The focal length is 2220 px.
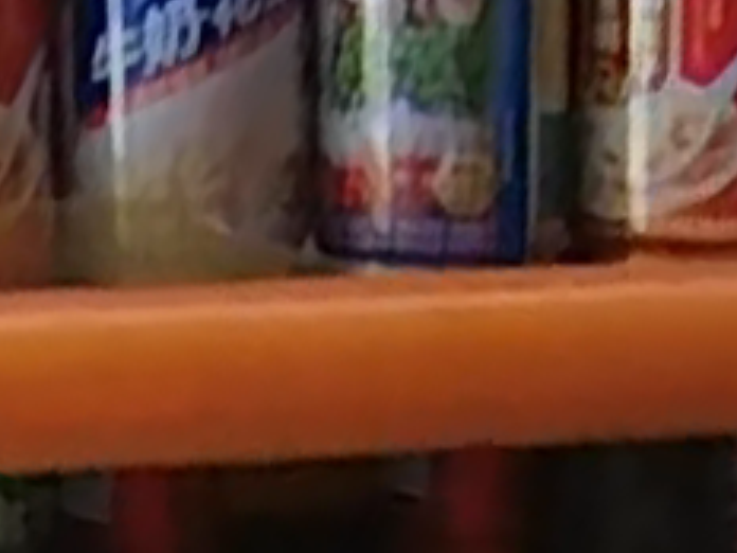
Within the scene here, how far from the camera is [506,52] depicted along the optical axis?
0.55m

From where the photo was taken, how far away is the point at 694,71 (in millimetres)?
571

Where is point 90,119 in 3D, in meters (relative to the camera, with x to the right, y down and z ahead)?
(-0.070, -0.040, 0.555)

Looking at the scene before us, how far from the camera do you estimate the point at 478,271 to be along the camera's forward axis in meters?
0.55

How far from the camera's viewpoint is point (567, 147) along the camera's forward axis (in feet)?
1.91

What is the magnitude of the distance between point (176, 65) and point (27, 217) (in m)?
0.06

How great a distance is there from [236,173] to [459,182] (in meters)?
0.06

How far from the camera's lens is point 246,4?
54.9 cm

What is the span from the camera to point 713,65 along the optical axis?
0.57m

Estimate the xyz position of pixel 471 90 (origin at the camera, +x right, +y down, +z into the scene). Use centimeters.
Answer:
(2.5, -4.5, 54.7)

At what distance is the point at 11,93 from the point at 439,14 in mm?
108

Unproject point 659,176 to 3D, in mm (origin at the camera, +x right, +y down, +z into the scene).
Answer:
(72, -25, 570)

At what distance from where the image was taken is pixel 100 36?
548mm

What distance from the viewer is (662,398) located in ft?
1.79

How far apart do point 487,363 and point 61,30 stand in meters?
0.13

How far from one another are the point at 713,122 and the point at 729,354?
2.28 inches

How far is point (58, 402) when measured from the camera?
50.6 cm
